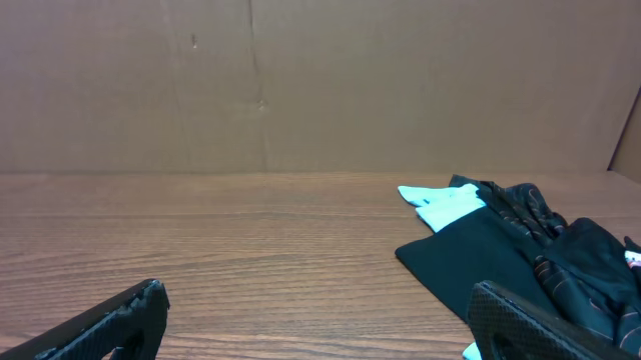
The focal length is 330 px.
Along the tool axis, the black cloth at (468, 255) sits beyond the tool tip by 23.5 centimeters.
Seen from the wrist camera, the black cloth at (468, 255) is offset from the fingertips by 17.4 centimeters right.
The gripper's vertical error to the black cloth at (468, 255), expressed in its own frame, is 16.7 centimeters down.
